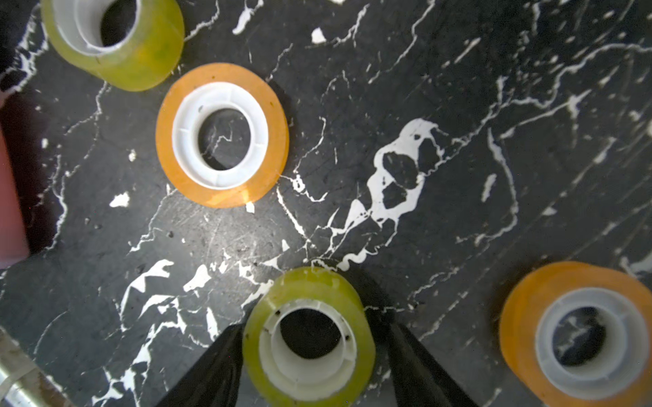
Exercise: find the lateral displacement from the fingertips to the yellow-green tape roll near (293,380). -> 0.009 meters left.
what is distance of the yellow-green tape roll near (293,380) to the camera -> 0.087 meters.
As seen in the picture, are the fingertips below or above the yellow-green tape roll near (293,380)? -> Above.
